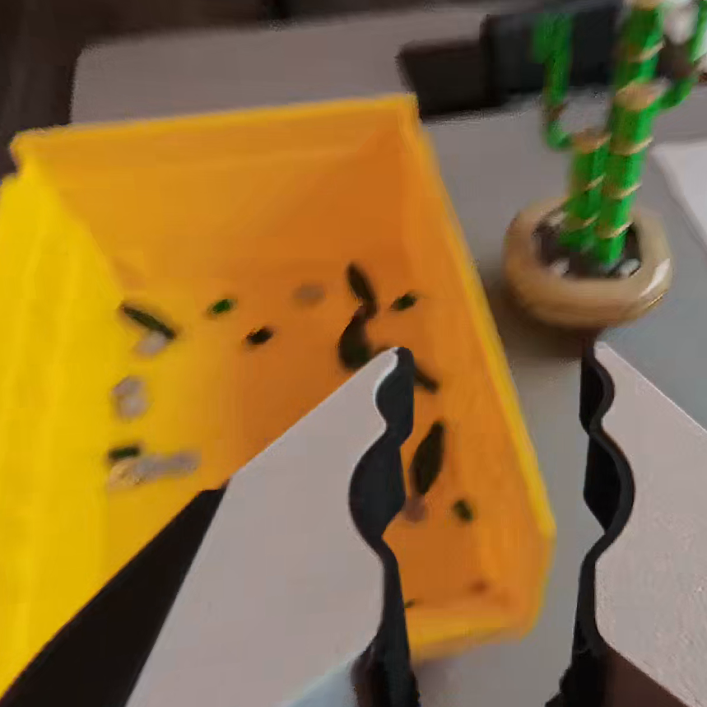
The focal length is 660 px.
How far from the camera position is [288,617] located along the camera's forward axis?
0.076 meters

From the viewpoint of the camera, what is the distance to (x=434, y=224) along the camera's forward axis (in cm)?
35.1

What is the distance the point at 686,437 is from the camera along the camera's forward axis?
0.307ft

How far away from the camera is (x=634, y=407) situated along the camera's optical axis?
102 mm

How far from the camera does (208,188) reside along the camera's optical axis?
42.9 cm

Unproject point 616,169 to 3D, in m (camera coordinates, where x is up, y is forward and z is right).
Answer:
(0.091, 0.318, 0.133)

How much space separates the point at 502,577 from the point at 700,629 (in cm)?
23.5

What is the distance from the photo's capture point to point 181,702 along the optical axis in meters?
0.069

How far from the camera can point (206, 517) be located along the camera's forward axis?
9.4cm

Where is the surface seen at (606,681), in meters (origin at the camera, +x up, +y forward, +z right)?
(-0.035, 0.063, 0.027)

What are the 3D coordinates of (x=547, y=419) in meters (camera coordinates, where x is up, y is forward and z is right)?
(-0.039, 0.366, 0.114)

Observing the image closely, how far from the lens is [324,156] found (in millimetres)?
417

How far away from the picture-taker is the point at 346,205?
17.36 inches
